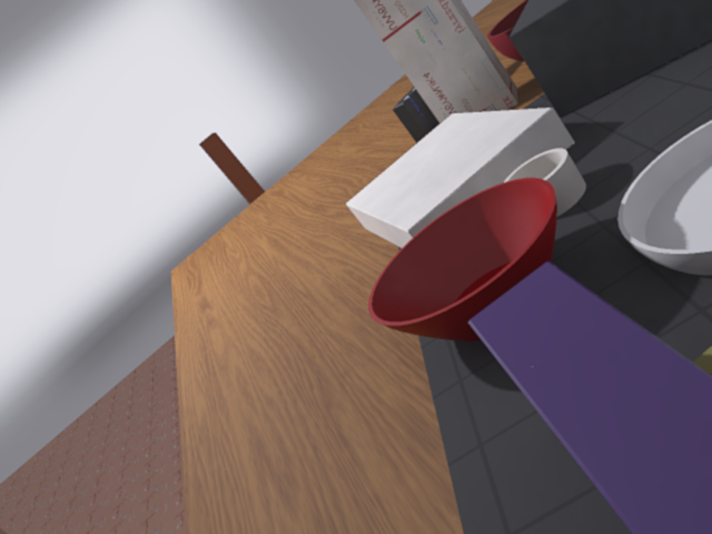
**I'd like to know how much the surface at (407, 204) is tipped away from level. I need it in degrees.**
0 degrees

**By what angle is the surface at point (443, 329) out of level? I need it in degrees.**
56 degrees

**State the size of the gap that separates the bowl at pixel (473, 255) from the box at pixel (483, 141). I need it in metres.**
0.036 meters

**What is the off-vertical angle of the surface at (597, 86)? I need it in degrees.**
0 degrees

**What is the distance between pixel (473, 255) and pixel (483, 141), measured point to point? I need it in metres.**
0.111 meters

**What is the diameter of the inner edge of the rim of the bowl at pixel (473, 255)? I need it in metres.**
0.090 meters

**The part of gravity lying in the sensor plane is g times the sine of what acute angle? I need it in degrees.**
72 degrees

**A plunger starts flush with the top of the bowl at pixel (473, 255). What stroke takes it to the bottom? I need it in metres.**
0.030 meters

